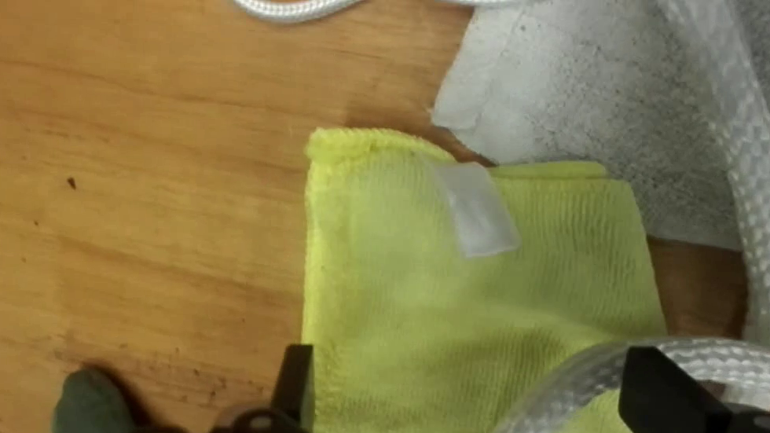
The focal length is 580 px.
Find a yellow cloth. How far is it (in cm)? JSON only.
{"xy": [441, 331], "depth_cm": 19.4}
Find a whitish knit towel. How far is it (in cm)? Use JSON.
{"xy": [566, 89], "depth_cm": 17.5}
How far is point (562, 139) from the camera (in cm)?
18.0
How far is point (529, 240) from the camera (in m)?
0.183
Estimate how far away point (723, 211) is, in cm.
17.6
